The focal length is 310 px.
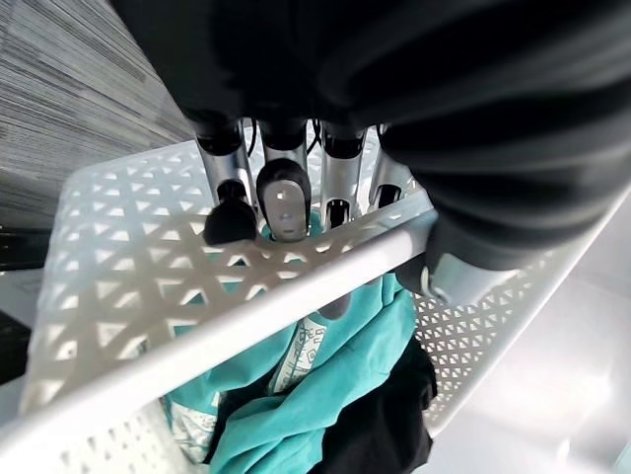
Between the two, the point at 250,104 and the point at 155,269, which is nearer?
the point at 250,104

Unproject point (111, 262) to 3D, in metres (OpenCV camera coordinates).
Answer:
(-0.078, 0.002, 0.115)

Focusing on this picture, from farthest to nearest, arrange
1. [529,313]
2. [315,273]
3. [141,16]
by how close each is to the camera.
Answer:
1. [529,313]
2. [315,273]
3. [141,16]

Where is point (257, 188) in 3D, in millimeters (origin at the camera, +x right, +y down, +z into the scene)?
(-20, -22, 97)

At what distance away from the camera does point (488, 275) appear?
69mm

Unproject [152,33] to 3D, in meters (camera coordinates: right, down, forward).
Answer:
(-0.028, -0.037, 0.051)

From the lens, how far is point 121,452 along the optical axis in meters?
0.128

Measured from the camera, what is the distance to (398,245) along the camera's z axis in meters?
0.080

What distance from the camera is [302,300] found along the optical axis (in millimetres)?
71

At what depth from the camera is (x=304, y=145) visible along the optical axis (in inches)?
3.99

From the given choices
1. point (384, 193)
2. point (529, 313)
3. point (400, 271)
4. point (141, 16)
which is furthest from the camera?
point (529, 313)

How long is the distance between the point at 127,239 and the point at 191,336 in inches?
3.18

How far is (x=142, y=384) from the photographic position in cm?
6.4

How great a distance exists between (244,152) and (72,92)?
29.02 inches

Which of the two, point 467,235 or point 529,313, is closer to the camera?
point 467,235

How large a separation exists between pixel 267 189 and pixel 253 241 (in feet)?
0.077

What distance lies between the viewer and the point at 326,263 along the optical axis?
84 mm

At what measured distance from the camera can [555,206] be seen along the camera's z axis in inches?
1.98

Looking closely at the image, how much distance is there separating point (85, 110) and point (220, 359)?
800mm

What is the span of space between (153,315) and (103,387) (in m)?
0.032

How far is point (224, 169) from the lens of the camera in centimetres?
10.6

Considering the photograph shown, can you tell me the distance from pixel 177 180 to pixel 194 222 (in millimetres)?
37

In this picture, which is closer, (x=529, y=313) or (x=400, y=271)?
(x=400, y=271)
